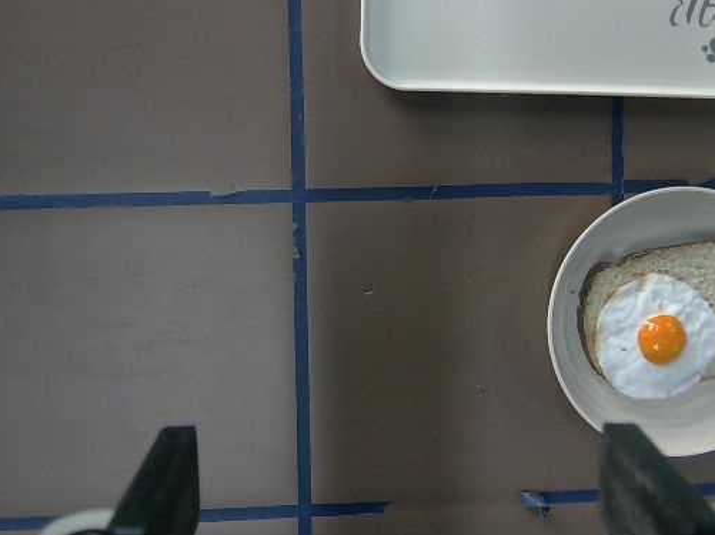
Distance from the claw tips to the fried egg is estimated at 14.9 in.
